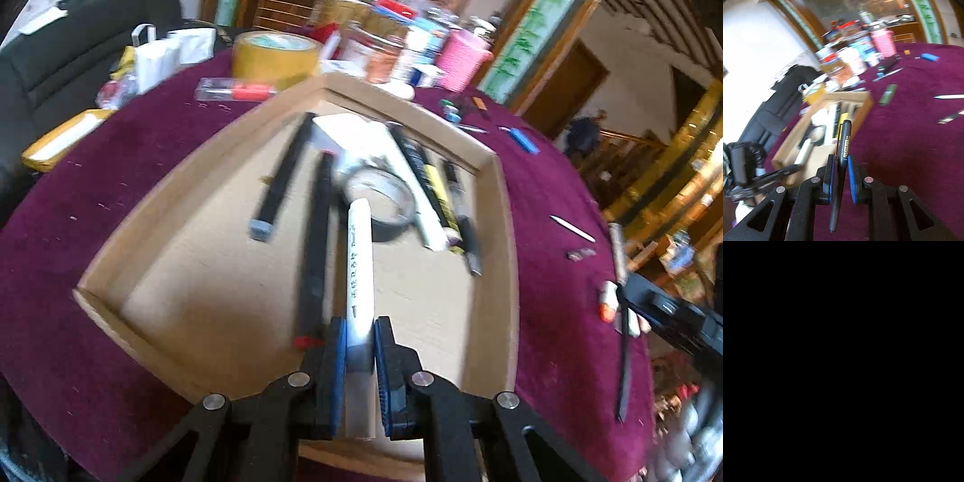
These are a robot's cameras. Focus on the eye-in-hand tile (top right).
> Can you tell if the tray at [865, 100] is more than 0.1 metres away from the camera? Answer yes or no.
yes
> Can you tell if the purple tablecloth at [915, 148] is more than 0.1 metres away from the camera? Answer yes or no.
yes
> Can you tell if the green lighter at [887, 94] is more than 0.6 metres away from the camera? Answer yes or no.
no
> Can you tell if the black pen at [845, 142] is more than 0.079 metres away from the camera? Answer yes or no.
yes
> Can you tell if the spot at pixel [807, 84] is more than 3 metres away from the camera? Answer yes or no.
no
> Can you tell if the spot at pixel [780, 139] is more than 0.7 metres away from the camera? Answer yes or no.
no
